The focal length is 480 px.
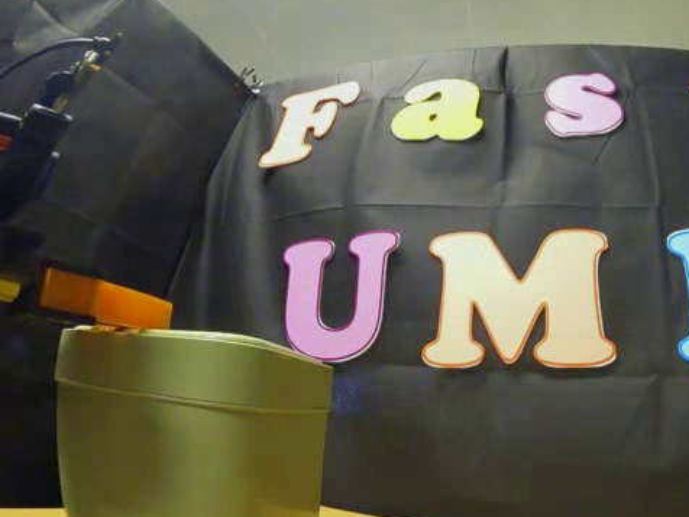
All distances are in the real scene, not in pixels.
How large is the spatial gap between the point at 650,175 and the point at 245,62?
1871 mm

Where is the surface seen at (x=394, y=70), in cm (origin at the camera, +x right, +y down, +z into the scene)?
(12.0, -72.1, 142.2)

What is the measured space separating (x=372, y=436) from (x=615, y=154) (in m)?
0.907

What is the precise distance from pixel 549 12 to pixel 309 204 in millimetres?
1303

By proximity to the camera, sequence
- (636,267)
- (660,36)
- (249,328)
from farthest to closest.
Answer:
(660,36) → (249,328) → (636,267)

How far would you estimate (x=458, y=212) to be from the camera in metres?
1.022

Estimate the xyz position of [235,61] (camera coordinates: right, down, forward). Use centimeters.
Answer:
(-59.0, -108.8, 199.5)

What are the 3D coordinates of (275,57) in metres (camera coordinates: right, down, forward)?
(-0.389, -1.085, 1.973)

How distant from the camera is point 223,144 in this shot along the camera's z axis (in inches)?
62.08

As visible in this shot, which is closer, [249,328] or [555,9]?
[249,328]

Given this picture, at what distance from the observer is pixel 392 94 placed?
4.378 feet

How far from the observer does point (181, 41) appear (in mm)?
1372

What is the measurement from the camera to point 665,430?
1.967 ft

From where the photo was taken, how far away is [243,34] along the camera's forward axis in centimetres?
180.2

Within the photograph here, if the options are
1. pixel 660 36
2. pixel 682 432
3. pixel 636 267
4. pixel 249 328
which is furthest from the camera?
pixel 660 36

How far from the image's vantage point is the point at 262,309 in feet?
3.736

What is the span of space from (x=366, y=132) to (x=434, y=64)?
37.0 centimetres

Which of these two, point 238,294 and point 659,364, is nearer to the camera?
point 659,364

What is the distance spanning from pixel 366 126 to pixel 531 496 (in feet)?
3.787

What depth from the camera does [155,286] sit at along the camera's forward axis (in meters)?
1.251

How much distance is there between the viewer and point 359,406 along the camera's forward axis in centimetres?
93.9

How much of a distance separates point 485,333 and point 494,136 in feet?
1.909
